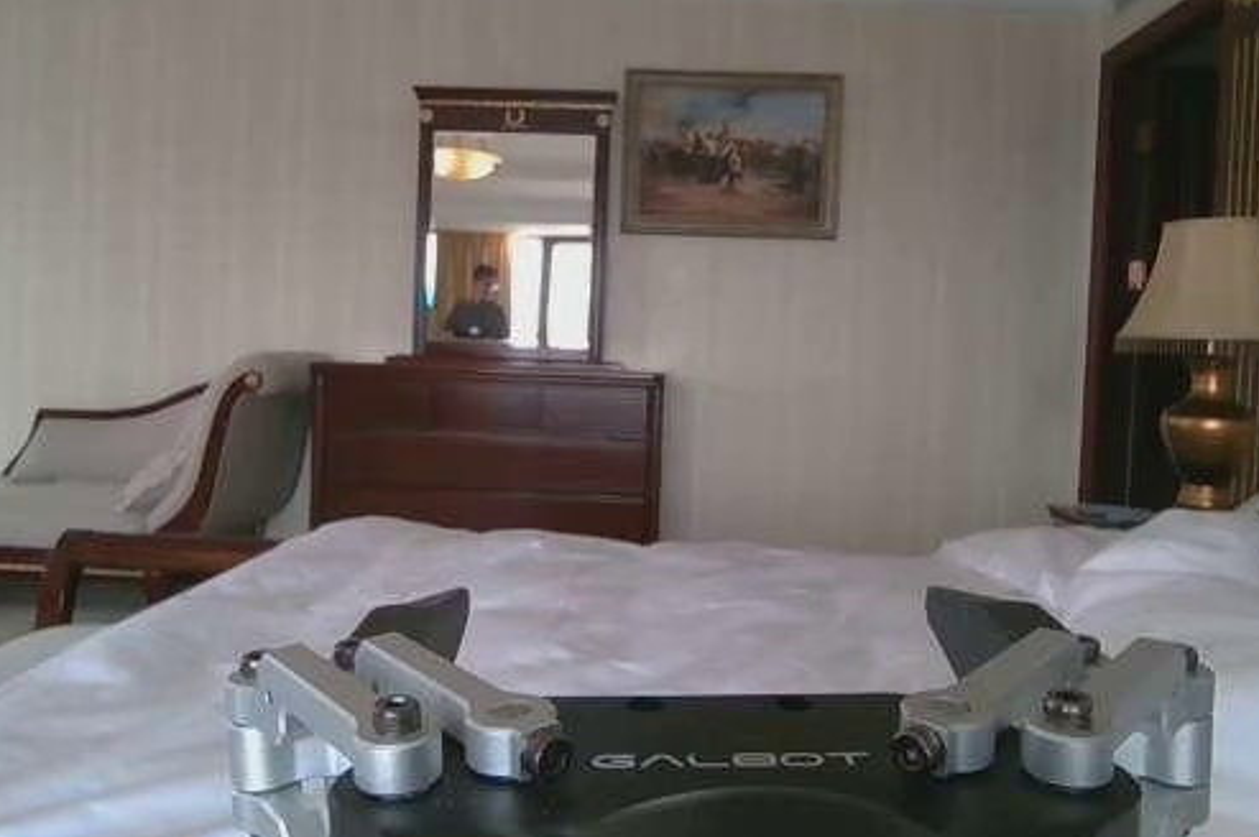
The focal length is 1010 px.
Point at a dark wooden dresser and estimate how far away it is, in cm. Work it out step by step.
Location: (450, 442)
Opposite edges: (314, 438), (661, 456)
Span in the image = √((661 − 314)² + (456 − 438)²) = 347 px
Physical span ≈ 112.9 cm
Distance = focal length × physical span / span in the image = 1010 × 112.9 / 347 = 328.6 cm
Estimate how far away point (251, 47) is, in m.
3.714
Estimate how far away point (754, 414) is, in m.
3.729
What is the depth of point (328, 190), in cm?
372.6
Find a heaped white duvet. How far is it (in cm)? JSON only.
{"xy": [42, 835], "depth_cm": 63.9}
